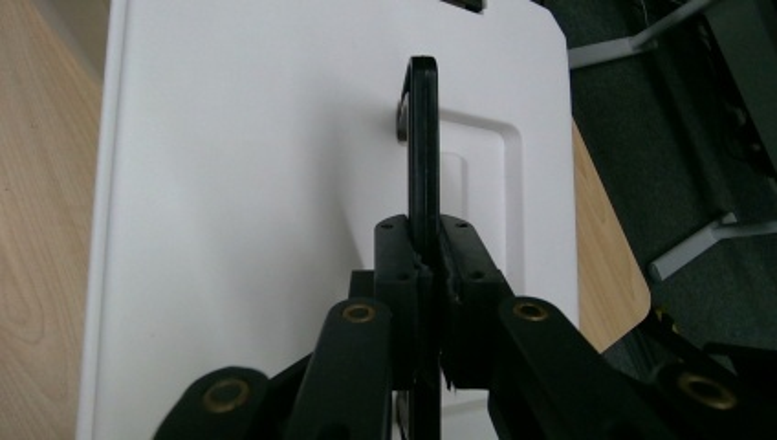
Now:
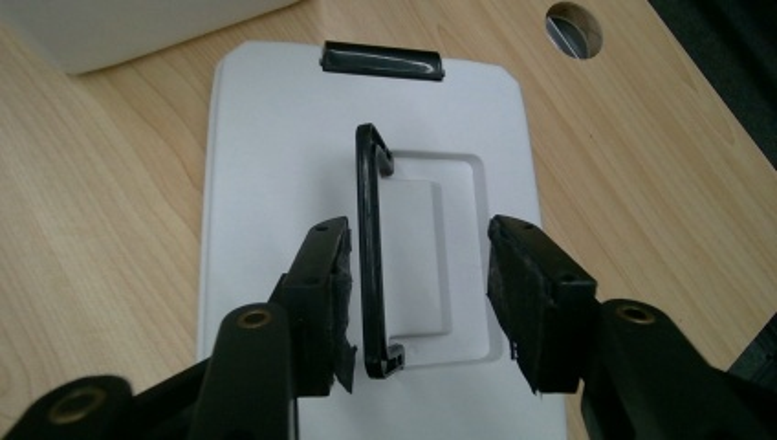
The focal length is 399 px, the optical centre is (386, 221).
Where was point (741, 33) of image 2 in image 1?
[680, 112]
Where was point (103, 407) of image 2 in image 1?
on the gripper
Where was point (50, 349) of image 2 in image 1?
[59, 291]
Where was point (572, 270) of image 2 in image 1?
on the gripper
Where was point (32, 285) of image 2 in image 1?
[51, 241]
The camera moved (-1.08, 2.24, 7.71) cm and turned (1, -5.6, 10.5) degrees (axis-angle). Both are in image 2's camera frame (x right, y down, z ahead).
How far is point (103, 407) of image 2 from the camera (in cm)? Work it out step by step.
Match in image 1: it moves with the camera, so can't triangulate
Depth ≈ 5.4 cm
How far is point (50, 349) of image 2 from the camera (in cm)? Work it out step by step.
Match in image 1: (59, 291)
Lens distortion: small
Corrected for the turn = (59, 291) rotated by (-1, 5.6, -10.5) degrees = (135, 344)
Shift in x = 135 - 50 = 85 px
Pixels from centre = 135 - 386 = -251 px
Depth = (focal length × move right - pixels from centre × move ahead) / shift = (399 × (-1.08) - (-251) × 7.71) / 85 = (-430.92 - (-1935.21)) / 85 = 1504.29 / 85 = 17.7 cm
